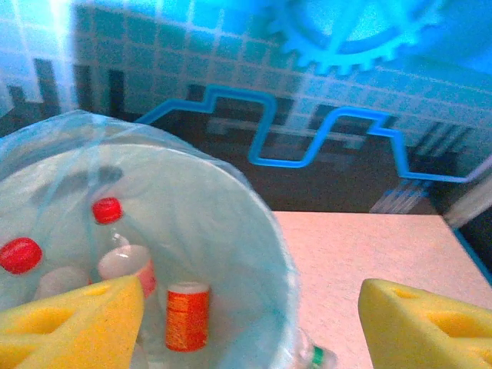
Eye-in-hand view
Input: How much more must the gripper move forward for its fingers to be level with the orange label at x=187, y=320, in cm? Roughly is fine. Write numbers in words.
Output: Twenty centimetres.
Input: How far to the left or right of where the gripper is pointing is the translucent light-blue bag at x=211, y=228, in cm? Roughly is fine. Write numbers in words.
Output: Five centimetres left.
Input: Quick check: fingertips to the red cap at x=21, y=254, along the approach axis, how far, in cm? Roughly is fine. Write numbers in words.
Output: Thirteen centimetres.
Input: Left/right offset of the red cap at x=21, y=254 with respect to the end effector, in cm? Roughly is fine. Write numbers in words.
Output: Twenty centimetres left.
Input: Shift the hand to face the orange label at x=187, y=320: how much over and up or down, in cm? Roughly is fine. Write numbers in words.
Output: Eight centimetres left / twenty-six centimetres down.
Input: What is the depth value of the translucent light-blue bag at x=211, y=228, in cm? Roughly is fine. Write numbers in words.
Output: Thirty-seven centimetres.
